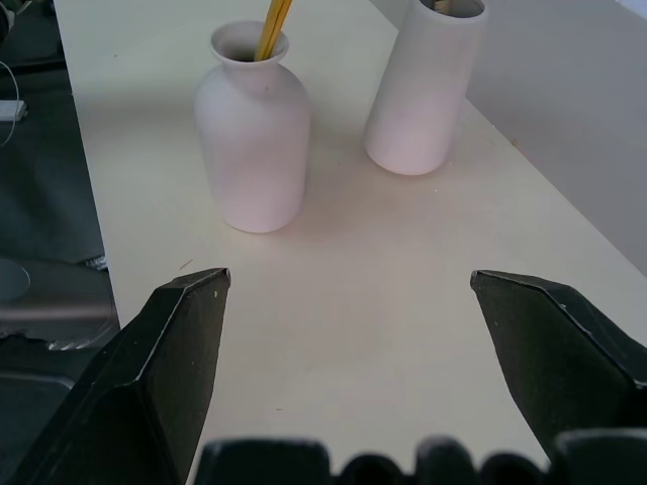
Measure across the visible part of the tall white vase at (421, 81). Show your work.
Actual size ≈ 6.5 cm
Opposite edges: (385, 71), (464, 94)
Apparent size = √((464 - 385)² + (94 - 71)²) = 82 px
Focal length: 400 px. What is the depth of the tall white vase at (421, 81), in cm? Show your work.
Distance = focal length × actual size / apparent size = 400 × 6.5 / 82 = 31.7 cm
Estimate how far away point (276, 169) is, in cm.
26.6
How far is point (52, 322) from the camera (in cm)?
41.5
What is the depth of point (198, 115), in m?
0.246
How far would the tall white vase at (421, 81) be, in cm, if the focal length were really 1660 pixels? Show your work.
Distance = focal length × actual size / apparent size = 1660 × 6.5 / 82 = 131.6 cm
